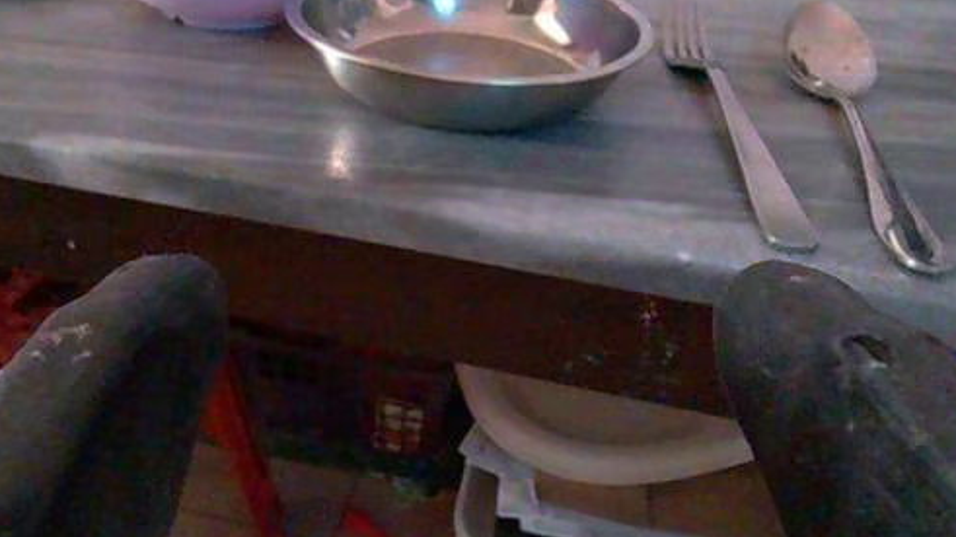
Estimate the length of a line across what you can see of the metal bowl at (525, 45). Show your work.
Real size ≈ 12.6 cm
Edge pixels: (314, 45), (651, 45)
Size in pixels = 651 - 314 = 337 px
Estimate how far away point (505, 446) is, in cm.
71.4
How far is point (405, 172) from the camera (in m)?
0.262
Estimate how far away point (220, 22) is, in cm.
34.7
